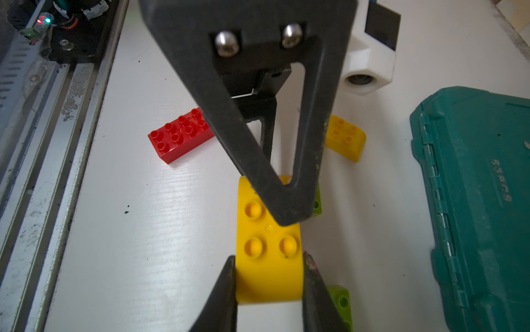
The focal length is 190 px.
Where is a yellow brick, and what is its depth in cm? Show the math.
Position in the image: (269, 264)
Edge pixels: (236, 240), (300, 239)
Span in the image = √((300 - 236)² + (240 - 239)²) = 64 px
Real span ≈ 3.0 cm
Distance from the camera = focal length × real span / span in the image = 190 × 3.0 / 64 = 8.9 cm
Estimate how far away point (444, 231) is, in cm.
17.8
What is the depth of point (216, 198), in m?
0.20
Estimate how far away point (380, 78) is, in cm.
10.8
